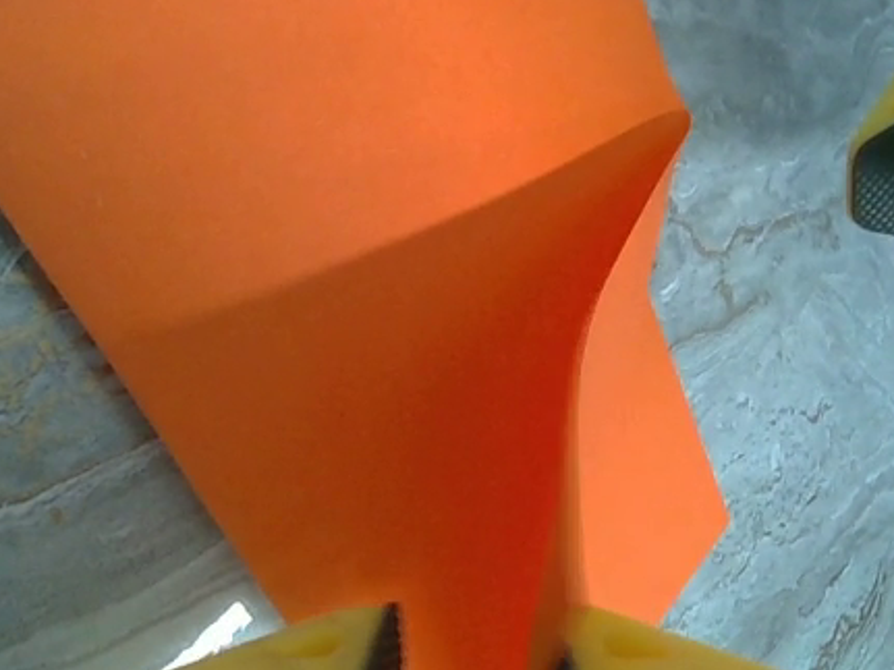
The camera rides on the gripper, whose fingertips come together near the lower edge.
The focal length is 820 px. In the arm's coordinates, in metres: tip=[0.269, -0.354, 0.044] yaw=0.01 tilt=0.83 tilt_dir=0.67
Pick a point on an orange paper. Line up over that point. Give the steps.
Orange paper: at (326, 119)
Where the gripper would land: (338, 596)
Offset right in the image ≈ -0.004 m
Offset up in the image ≈ 0.066 m
Image right, in the arm's axes = (cos(yaw), sin(yaw)) = (cos(0.01), sin(0.01)) = (1.000, 0.010)
Image up, in the arm's axes = (-sin(yaw), cos(yaw)) = (-0.010, 1.000)
Move = offset right × image right + offset up × image up = -0.004 × (1.000, 0.010) + 0.066 × (-0.010, 1.000) = (-0.005, 0.066) m
Target = tip + move = (0.269, -0.354) + (-0.005, 0.066) = (0.264, -0.288) m
Length of the move = √((-0.005)² + 0.066²) = 0.066 m
Lined up before the move (within 0.02 m)? 0.066 ≥ 0.02, so no
